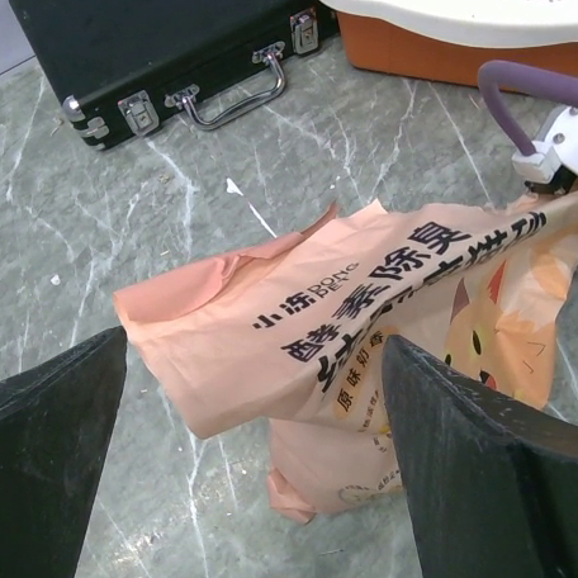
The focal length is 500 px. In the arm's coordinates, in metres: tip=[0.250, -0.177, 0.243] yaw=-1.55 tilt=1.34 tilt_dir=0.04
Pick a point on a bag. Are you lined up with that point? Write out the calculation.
Bag: at (270, 330)
Where the gripper would land if it went straight down: (270, 383)
Offset right in the image ≈ -0.002 m
Offset up in the image ≈ 0.029 m
Image right, in the arm's axes = (cos(yaw), sin(yaw)) = (cos(-1.55), sin(-1.55)) = (0.021, -1.000)
Image up, in the arm's axes = (-sin(yaw), cos(yaw)) = (1.000, 0.021)
Move = offset right × image right + offset up × image up = -0.002 × (0.021, -1.000) + 0.029 × (1.000, 0.021) = (0.029, 0.003) m
Target = tip + move = (0.250, -0.177) + (0.029, 0.003) = (0.279, -0.174) m
Distance to move = √(0.029² + 0.003²) = 0.029 m
Lined up (within 0.02 m)? 0.029 ≥ 0.02, so no
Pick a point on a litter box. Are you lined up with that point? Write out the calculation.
Litter box: at (429, 27)
Where the gripper would land if it went straight down: (270, 383)
Offset right in the image ≈ 0.110 m
Offset up in the image ≈ 0.292 m
Image right, in the arm's axes = (cos(yaw), sin(yaw)) = (cos(-1.55), sin(-1.55)) = (0.021, -1.000)
Image up, in the arm's axes = (-sin(yaw), cos(yaw)) = (1.000, 0.021)
Move = offset right × image right + offset up × image up = 0.110 × (0.021, -1.000) + 0.292 × (1.000, 0.021) = (0.294, -0.104) m
Target = tip + move = (0.250, -0.177) + (0.294, -0.104) = (0.544, -0.281) m
Distance to move = √(0.294² + (-0.104)²) = 0.312 m
Lined up (within 0.02 m)? 0.312 ≥ 0.02, so no
